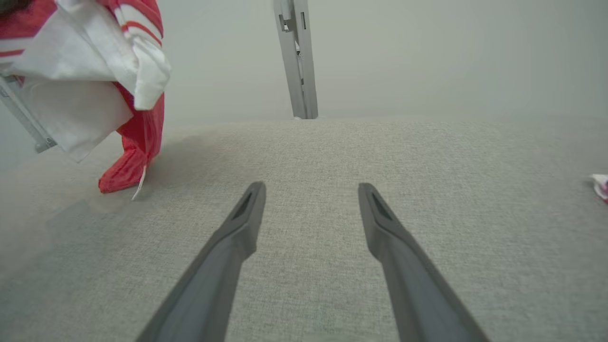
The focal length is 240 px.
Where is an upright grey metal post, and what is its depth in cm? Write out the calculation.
Position in the image: (296, 62)
Edge pixels: (283, 60), (312, 57)
Size in pixels = sqrt((312 - 283)^2 + (60 - 57)^2) = 29 px
Actual size ≈ 7.8 cm
Depth = focal length * actual size / size in pixels = 240 * 7.8 / 29 = 64.6 cm
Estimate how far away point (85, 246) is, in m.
0.215
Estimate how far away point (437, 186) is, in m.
0.215
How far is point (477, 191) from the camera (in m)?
0.205
